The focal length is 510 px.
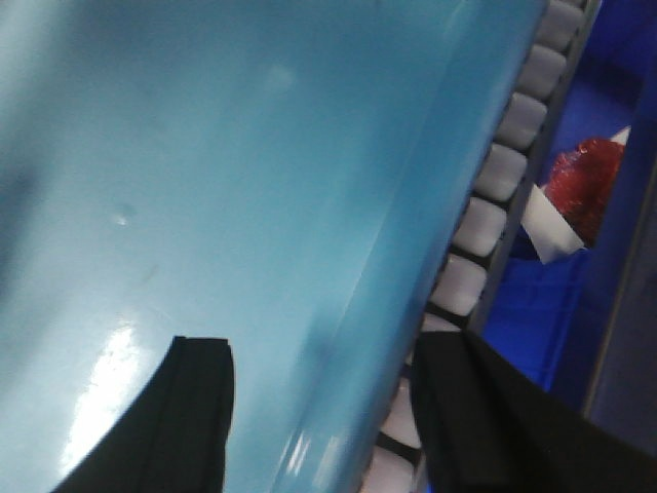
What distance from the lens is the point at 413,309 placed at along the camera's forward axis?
0.193 m

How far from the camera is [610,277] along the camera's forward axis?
25.7cm

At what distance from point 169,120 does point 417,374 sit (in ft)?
0.590

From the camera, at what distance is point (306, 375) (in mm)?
228

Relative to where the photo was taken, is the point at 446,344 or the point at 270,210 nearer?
the point at 446,344

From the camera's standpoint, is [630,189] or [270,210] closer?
[270,210]

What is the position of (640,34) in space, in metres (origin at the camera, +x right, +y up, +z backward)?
(0.514, 0.320, -0.838)

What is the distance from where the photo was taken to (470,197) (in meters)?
0.266

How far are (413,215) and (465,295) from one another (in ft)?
0.218

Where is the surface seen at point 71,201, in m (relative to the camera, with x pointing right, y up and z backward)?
(-0.114, 0.012, -0.227)

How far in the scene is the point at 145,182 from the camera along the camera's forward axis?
23.0 centimetres

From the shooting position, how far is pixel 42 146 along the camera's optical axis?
232mm

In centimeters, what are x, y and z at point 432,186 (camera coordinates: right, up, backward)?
(4.5, 1.8, -21.7)

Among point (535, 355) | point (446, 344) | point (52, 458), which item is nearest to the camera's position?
point (446, 344)

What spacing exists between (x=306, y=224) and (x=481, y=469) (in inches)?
6.56

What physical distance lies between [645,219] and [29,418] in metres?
0.298

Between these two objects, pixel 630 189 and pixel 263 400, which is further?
pixel 630 189

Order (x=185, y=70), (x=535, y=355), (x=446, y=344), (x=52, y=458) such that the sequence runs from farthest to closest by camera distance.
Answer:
1. (x=535, y=355)
2. (x=185, y=70)
3. (x=52, y=458)
4. (x=446, y=344)

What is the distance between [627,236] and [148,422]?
0.255 m

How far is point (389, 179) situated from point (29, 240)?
0.165 meters

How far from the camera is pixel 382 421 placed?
0.218 m

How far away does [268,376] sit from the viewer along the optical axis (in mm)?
225

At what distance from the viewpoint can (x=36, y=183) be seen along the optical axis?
228 mm
